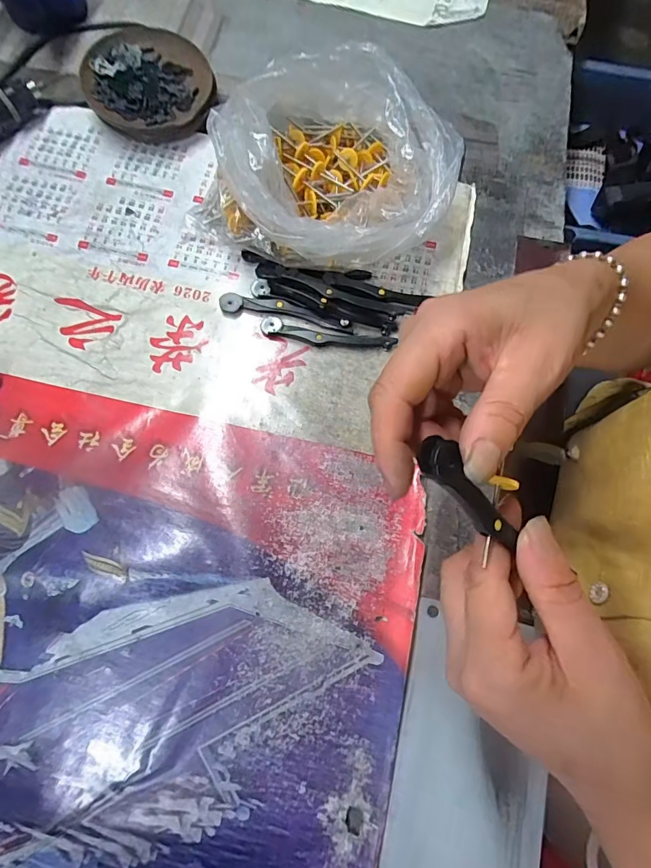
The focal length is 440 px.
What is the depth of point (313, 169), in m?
0.322
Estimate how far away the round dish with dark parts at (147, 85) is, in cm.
42.2
